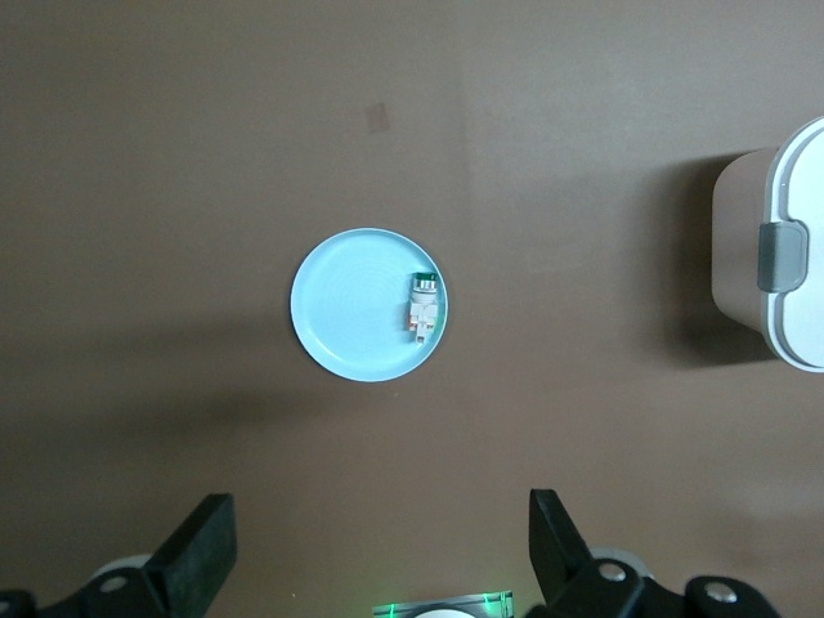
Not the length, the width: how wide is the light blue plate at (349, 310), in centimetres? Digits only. 18.5
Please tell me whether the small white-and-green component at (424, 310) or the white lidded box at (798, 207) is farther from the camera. small white-and-green component
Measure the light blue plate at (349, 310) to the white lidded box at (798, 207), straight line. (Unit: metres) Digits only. 0.460
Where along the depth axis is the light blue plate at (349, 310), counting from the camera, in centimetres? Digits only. 59.8
